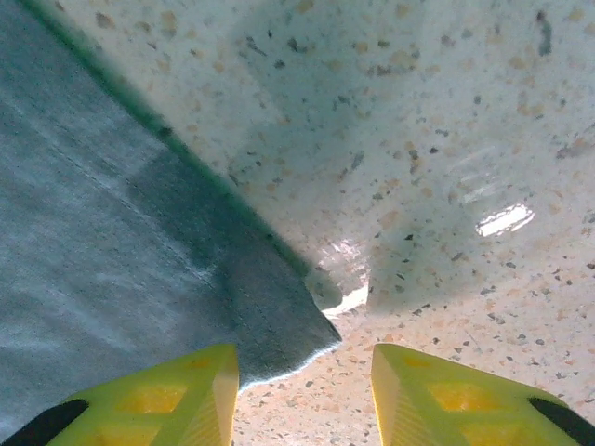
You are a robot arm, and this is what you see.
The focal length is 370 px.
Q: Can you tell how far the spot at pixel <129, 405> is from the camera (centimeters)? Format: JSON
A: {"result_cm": 6.8}
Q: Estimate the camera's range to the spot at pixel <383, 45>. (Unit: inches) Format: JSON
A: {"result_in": 2.8}
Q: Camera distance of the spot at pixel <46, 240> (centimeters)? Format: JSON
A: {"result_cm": 10.1}
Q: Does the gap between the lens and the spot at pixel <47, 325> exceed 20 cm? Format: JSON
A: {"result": false}
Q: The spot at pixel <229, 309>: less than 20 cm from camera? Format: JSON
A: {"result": true}
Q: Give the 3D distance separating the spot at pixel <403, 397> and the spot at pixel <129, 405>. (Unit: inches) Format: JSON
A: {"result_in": 2.0}
